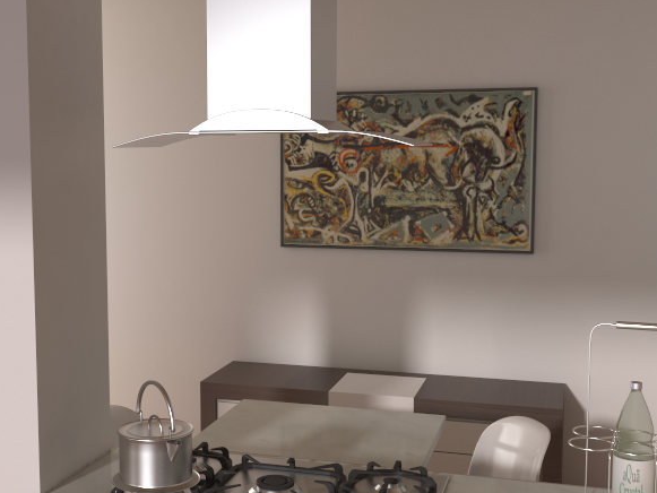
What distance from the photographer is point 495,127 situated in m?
4.97

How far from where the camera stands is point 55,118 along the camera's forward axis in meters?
2.47

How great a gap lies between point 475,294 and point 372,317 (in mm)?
535

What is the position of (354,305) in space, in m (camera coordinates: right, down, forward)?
(0.13, 0.31, 5.24)

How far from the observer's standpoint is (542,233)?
4.98 m

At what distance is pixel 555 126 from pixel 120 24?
2.35m

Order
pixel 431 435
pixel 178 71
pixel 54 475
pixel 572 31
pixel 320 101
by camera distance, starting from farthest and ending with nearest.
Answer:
pixel 178 71
pixel 572 31
pixel 431 435
pixel 54 475
pixel 320 101

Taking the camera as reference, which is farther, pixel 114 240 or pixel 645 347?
pixel 114 240

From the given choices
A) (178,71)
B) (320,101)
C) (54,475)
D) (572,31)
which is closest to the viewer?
(320,101)

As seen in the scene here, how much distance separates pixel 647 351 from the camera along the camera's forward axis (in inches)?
194

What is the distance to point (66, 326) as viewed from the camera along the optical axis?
2.55m

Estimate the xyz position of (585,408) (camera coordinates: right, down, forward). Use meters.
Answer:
(1.24, 0.79, 5.02)

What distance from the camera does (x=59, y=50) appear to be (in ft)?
8.12

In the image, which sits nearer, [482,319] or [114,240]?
[482,319]

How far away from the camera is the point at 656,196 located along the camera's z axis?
485cm

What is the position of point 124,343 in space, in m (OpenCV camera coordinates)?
(-1.15, 0.55, 5.58)

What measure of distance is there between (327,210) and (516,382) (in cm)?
127

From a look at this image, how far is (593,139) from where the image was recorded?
16.0ft

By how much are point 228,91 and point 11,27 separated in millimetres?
549

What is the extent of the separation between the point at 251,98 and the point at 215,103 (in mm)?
89

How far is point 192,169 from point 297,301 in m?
0.91

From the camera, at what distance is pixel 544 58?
193 inches

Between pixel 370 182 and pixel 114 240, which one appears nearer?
pixel 370 182
